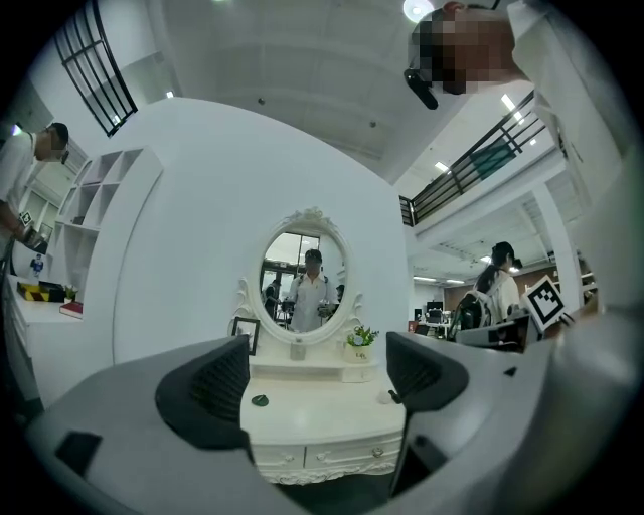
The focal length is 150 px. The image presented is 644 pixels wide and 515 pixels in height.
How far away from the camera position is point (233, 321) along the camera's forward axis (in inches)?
24.32

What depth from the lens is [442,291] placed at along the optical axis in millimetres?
5305

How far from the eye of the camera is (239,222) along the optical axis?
31.98 inches

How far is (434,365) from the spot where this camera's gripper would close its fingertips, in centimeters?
7.6

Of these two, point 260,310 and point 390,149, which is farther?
point 390,149

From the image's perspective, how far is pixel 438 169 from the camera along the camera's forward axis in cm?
401.7

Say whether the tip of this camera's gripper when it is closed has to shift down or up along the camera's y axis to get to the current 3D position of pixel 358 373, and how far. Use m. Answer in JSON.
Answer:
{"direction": "down", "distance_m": 0.460}

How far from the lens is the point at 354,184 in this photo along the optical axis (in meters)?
1.083

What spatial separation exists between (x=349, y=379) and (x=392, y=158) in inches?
230.99

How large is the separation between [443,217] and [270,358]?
344.4 centimetres

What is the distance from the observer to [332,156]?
114.3cm

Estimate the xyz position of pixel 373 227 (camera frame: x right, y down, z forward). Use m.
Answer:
(0.362, -0.219, 0.999)

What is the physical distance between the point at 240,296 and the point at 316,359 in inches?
18.52

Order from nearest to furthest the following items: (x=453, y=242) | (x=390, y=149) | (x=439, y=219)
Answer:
1. (x=439, y=219)
2. (x=453, y=242)
3. (x=390, y=149)

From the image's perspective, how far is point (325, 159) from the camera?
43.55 inches

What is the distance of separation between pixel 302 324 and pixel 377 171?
5.706 m

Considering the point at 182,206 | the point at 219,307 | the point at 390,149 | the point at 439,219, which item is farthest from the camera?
the point at 390,149

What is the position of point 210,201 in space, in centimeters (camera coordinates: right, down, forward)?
(-71.1, -37.6, 82.2)

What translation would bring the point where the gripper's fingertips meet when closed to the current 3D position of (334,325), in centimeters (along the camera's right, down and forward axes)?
(6.1, 28.0, 62.3)

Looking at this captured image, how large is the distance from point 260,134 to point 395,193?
1322 mm

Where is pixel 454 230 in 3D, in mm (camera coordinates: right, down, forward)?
(2514, -547, 2307)

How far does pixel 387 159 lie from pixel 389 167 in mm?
291

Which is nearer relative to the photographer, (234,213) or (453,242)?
(234,213)

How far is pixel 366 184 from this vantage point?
1121mm

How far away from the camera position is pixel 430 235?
2.838 meters

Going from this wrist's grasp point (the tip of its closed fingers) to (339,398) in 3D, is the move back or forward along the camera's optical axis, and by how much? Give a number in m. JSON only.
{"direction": "forward", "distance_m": 0.338}

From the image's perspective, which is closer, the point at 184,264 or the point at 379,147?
the point at 184,264
